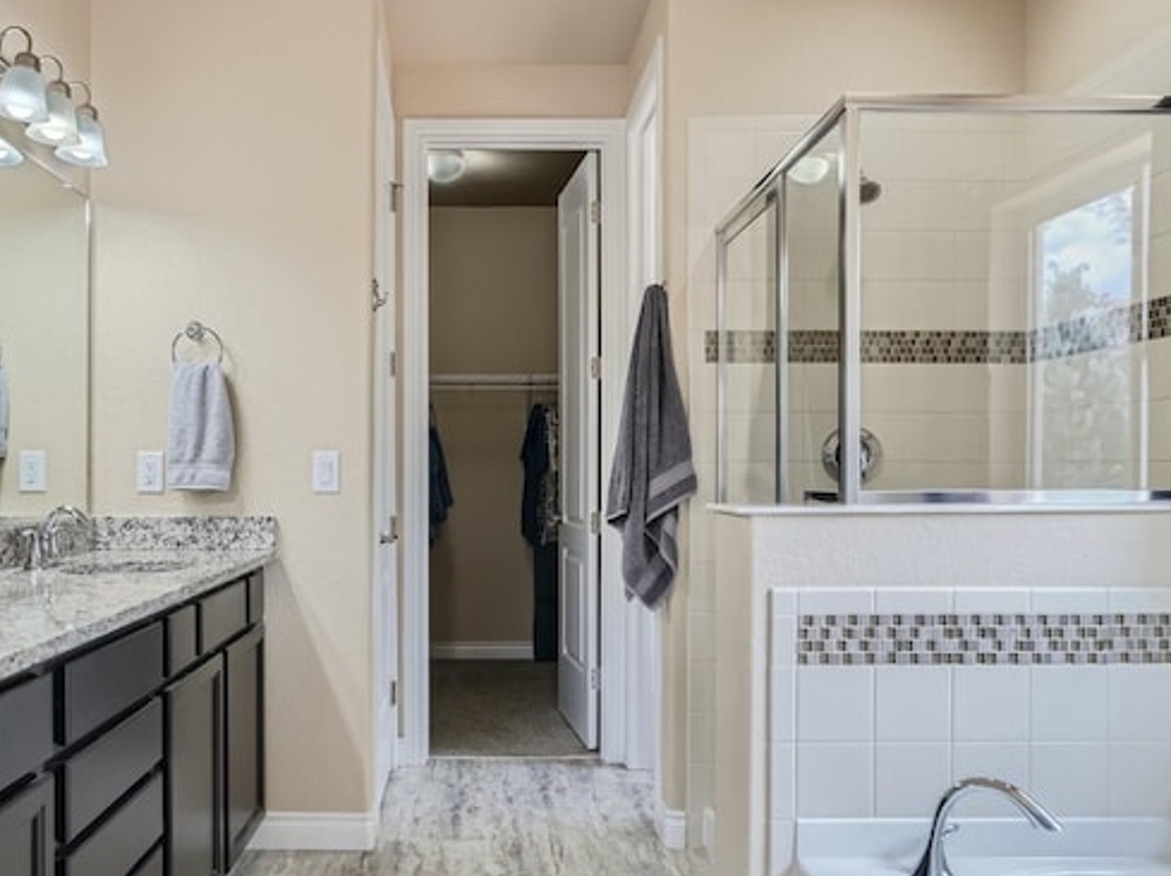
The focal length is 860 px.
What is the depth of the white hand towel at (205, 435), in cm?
254.3
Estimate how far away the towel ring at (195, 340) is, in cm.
262.3
